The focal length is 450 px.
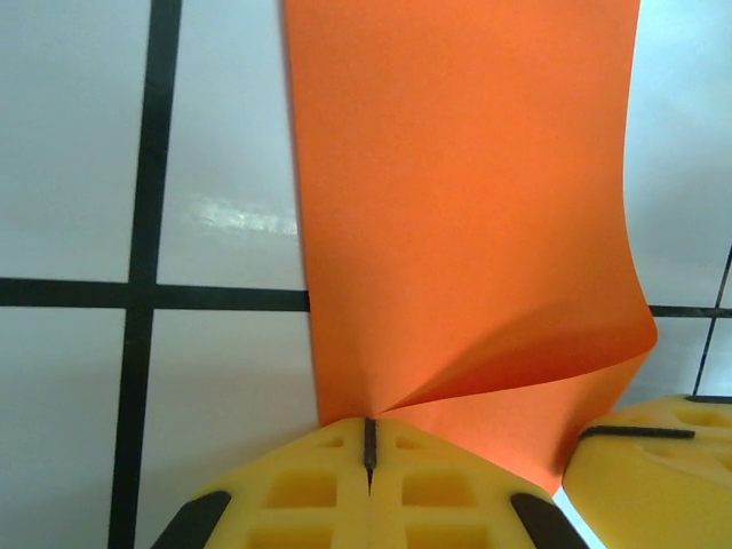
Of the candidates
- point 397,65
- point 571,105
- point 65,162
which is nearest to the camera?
point 65,162

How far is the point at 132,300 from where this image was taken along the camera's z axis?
68mm

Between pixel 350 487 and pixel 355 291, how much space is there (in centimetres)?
3.5

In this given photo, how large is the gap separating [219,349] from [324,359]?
0.020 meters

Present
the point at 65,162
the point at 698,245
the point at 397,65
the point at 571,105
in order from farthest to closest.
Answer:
the point at 698,245, the point at 571,105, the point at 397,65, the point at 65,162

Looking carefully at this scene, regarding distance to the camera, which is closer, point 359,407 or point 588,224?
point 359,407

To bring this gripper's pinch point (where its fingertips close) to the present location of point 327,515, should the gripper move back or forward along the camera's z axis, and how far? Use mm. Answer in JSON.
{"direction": "back", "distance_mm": 34}

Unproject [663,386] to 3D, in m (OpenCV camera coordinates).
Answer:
(0.109, 0.040, 0.163)

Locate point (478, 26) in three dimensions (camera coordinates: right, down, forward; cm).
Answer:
(2.3, -5.0, 9.0)

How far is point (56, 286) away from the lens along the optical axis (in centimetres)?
6.3

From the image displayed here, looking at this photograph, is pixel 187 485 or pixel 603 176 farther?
pixel 603 176

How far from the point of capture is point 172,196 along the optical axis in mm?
68

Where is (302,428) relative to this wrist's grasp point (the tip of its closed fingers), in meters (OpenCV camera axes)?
(-0.013, -0.005, -0.006)

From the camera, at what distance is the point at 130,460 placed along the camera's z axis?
73 mm

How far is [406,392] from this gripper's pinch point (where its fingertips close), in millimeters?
13

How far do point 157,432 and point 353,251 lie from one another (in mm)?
46

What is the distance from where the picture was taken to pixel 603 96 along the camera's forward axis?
0.113m

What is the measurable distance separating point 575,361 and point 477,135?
70 millimetres

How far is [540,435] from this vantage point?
115 mm

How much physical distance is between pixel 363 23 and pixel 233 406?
0.232 ft

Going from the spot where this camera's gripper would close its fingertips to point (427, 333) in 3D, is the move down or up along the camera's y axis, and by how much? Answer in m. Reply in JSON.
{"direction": "up", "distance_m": 0.022}

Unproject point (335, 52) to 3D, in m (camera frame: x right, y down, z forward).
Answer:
(-0.005, -0.038, 0.076)

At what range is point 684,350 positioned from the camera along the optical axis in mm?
166

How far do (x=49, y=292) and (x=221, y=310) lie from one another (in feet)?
0.079

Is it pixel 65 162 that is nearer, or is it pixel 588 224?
pixel 65 162

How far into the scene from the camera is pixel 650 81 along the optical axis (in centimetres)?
12.3

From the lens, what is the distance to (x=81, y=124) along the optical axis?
0.061 metres
